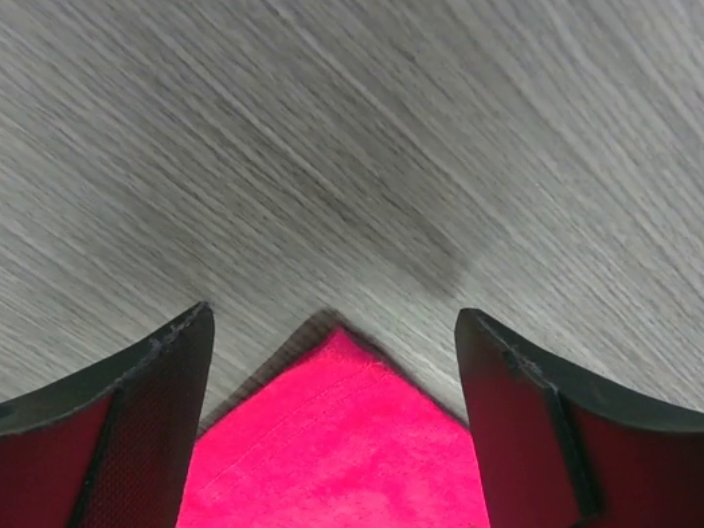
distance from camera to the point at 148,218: 14.3 cm
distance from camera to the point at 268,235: 14.9 cm
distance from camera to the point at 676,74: 14.2 cm
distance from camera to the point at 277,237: 14.9 cm
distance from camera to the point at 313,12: 12.6 cm
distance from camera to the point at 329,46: 13.0 cm
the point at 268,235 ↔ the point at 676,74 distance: 12.1 cm
